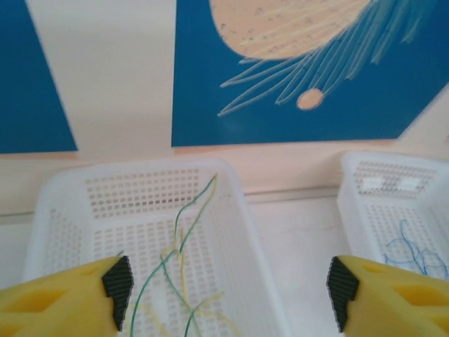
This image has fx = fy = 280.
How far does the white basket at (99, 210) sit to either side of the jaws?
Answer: left by 7.8 inches
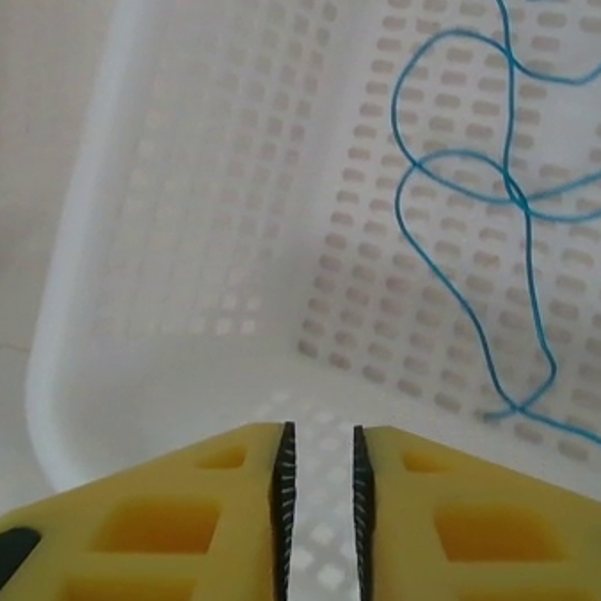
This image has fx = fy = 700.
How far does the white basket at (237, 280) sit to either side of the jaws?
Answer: left by 1.4 inches
